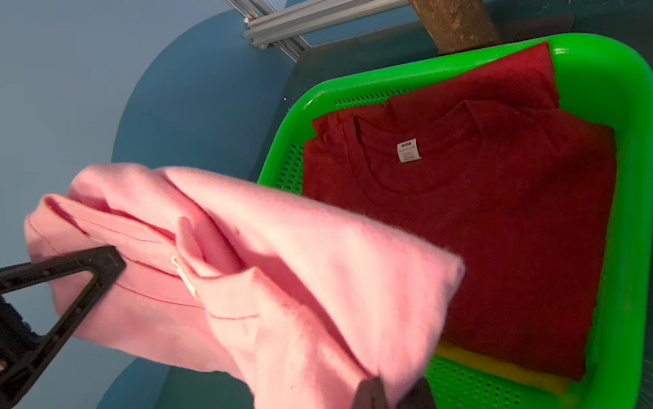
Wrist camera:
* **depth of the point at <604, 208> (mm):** 231
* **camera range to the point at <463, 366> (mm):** 269
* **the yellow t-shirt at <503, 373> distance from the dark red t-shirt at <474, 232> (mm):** 104
